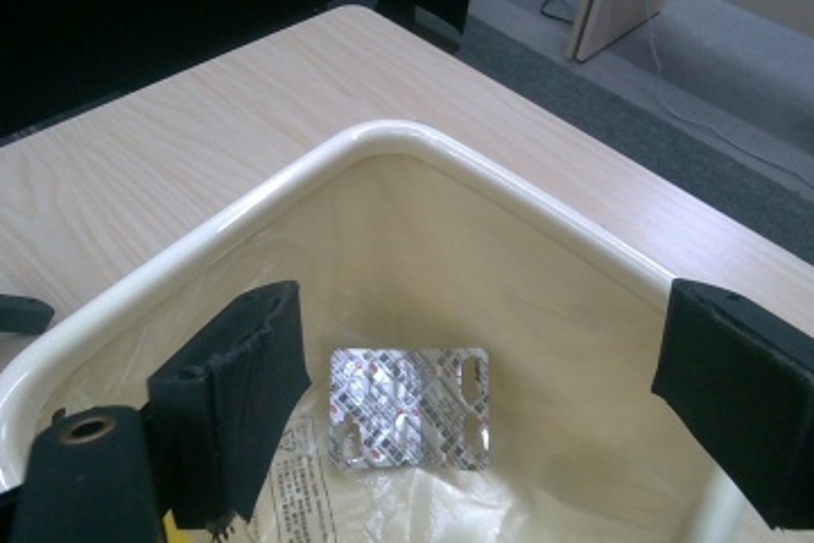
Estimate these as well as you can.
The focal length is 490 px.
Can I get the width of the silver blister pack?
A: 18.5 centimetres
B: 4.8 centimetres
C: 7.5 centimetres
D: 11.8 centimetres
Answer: C
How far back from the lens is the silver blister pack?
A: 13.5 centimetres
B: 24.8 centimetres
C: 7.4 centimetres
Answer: B
